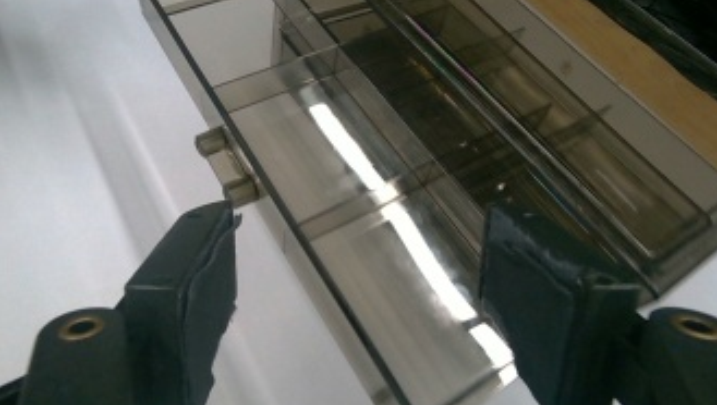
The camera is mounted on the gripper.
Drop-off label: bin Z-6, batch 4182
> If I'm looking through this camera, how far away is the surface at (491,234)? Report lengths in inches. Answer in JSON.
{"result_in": 3.8}
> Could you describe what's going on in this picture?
Two dark gripper fingers reach in from the bottom of the view, around a smoky transparent plastic organizer with an open drawer. The drawer is split into compartments and catches a bright streak of reflected light. It all rests on a white surface, with a strip of wood-coloured material in the upper right corner.
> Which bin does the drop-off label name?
The label names bin Z-6.
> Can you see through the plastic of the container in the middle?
Yes, the plastic is see-through with a smoky tint.
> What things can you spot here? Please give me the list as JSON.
["transparent plastic organizer", "open drawer with dividers", "drawer handle", "two dark gripper fingers", "white surface", "wood-coloured strip"]
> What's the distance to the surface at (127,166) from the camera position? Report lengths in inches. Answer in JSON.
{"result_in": 10.0}
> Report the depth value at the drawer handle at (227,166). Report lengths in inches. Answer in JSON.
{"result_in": 6.8}
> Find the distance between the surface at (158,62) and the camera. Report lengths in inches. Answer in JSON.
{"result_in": 11.9}
